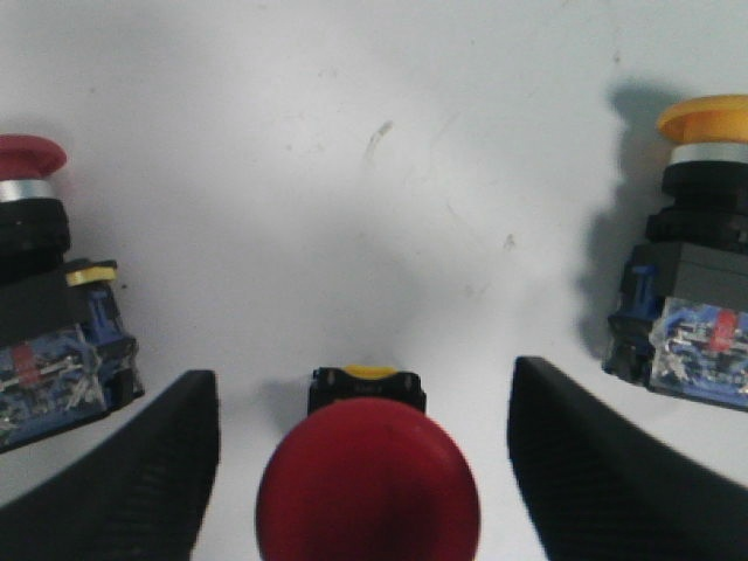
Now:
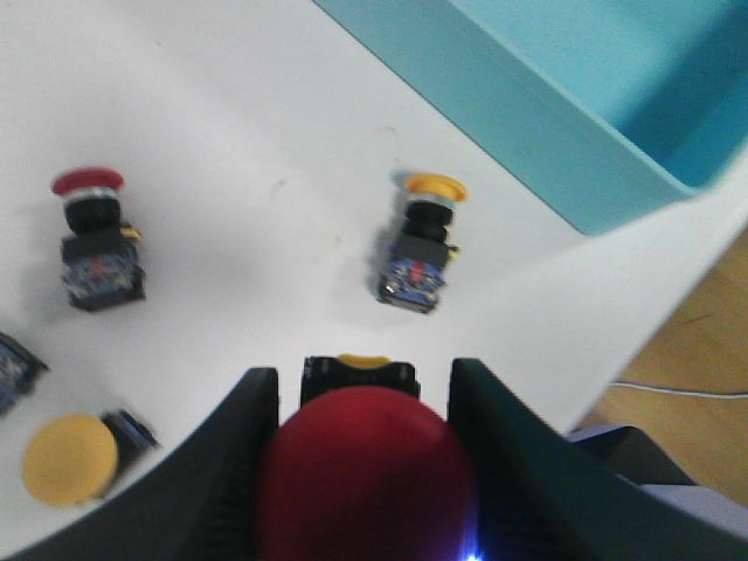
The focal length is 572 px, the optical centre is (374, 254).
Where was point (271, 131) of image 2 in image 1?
[355, 18]
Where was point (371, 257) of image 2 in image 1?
[581, 276]
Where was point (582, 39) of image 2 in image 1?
out of view
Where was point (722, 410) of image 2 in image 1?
out of view
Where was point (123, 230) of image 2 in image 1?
[72, 276]
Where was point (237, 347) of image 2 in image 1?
hidden
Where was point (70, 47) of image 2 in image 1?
out of view
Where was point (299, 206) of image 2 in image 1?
[427, 175]
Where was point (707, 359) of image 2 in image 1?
out of view
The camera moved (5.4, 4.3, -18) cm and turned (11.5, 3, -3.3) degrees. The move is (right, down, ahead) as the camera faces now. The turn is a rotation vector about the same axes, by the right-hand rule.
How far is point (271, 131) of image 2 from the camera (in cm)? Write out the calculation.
Same point in image 1: (355, 18)
Lens distortion: small
Corrected for the turn = (355, 18) rotated by (-11.5, -3, 3.3) degrees = (337, 142)
Shift in x = 337 - 271 = 66 px
Pixels from centre = 337 - 374 = -37 px
Depth = (focal length * move right - pixels from centre * move ahead) / shift = (572 * 5.4 - (-37) * (-18)) / 66 = (3088.8 - 666) / 66 = 2422.8 / 66 = 36.7 cm
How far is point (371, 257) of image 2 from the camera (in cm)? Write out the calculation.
Same point in image 1: (581, 276)
Lens distortion: small
Corrected for the turn = (581, 276) rotated by (-11.5, -3, 3.3) degrees = (548, 403)
Shift in x = 548 - 371 = 177 px
Pixels from centre = 548 - 374 = 174 px
Depth = (focal length * move right - pixels from centre * move ahead) / shift = (572 * 5.4 - 174 * (-18)) / 177 = (3088.8 - (-3132)) / 177 = 6220.8 / 177 = 35.1 cm
